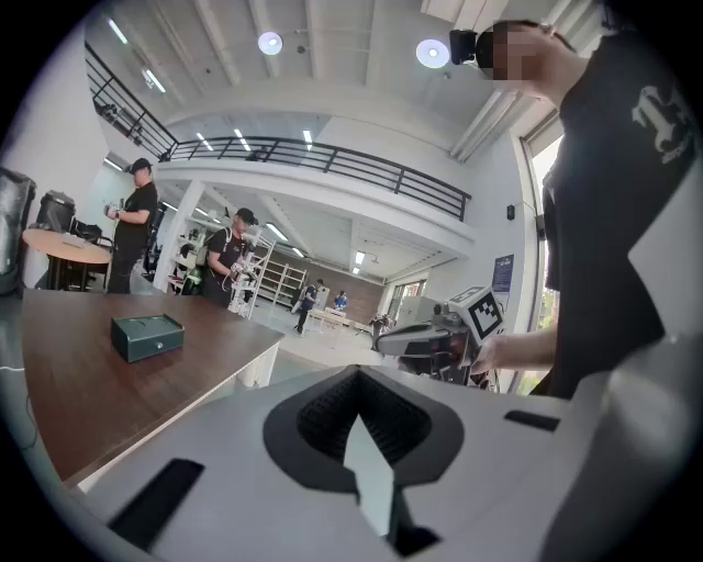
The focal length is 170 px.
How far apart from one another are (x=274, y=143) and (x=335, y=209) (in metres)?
2.176

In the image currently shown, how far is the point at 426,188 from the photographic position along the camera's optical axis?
2.543m

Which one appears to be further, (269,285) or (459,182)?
(269,285)

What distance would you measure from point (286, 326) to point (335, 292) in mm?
1684

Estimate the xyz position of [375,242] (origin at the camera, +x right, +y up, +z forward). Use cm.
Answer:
(47.4, 93.0, 374.5)

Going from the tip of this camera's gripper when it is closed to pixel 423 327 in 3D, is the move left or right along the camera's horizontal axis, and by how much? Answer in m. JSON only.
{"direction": "right", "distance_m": 0.107}

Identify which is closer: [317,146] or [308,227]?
[317,146]

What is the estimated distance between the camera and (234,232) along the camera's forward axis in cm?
149.4

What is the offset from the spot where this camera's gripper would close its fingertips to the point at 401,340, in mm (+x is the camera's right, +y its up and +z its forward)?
(59, -31, 115)

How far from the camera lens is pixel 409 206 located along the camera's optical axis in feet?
7.463

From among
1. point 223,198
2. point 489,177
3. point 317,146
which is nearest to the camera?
point 489,177

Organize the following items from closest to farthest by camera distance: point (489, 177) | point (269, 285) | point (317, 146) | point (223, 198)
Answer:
1. point (489, 177)
2. point (317, 146)
3. point (223, 198)
4. point (269, 285)

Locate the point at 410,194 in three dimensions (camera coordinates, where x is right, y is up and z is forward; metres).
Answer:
(0.931, 1.468, 2.514)

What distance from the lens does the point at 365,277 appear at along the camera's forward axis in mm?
4924

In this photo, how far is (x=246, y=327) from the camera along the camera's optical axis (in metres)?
0.926

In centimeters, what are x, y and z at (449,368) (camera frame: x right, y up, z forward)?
(14.4, -13.1, 21.5)

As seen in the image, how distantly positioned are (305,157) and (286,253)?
2922 mm

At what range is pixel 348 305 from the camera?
4798 mm

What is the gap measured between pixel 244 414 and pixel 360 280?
4.830 meters

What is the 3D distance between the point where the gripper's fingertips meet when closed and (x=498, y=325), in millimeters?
222

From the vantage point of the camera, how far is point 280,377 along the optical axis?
6.650ft

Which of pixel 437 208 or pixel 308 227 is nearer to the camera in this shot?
pixel 437 208

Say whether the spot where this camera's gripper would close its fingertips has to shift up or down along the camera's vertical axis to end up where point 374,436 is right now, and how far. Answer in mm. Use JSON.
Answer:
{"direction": "down", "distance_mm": 42}

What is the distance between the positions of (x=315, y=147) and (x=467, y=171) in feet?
10.046

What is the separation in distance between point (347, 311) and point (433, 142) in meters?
4.679

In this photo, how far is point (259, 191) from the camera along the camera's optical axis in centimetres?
240.0

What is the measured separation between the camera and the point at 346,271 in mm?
4893
